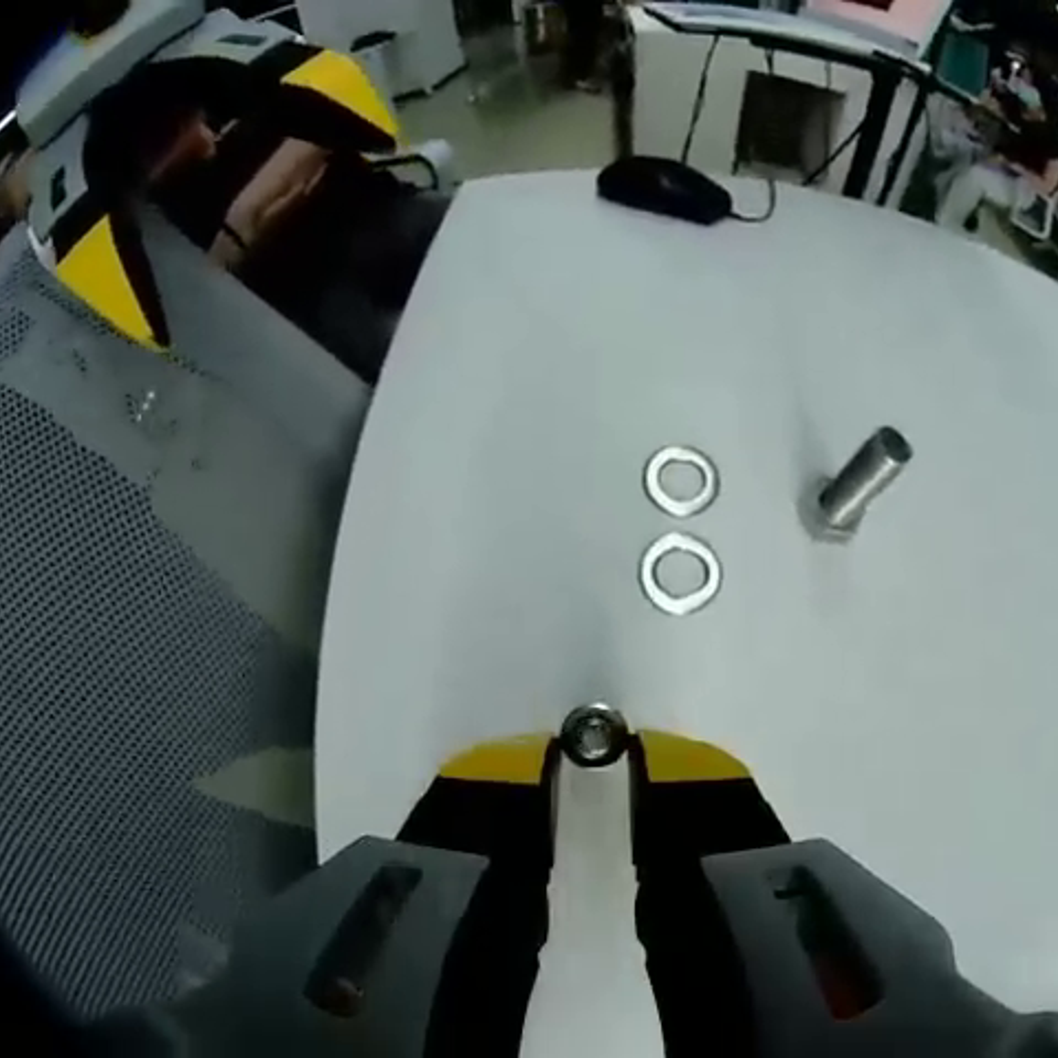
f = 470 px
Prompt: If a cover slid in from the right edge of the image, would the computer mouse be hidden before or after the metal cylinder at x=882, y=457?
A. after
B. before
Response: A

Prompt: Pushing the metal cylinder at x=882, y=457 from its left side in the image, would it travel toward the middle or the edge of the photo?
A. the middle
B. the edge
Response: B

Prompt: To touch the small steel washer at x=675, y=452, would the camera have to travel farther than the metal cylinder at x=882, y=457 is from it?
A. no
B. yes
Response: B

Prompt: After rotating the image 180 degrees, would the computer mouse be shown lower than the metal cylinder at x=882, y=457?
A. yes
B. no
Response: A

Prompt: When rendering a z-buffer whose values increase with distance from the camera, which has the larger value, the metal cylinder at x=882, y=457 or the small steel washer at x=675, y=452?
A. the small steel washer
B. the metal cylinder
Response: A

